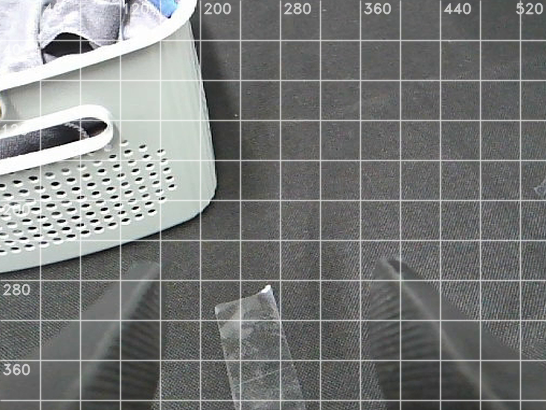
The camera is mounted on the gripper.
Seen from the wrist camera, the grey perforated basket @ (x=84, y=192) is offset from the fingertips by 12 centimeters left.
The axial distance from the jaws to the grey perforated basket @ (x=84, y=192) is 24 centimeters.
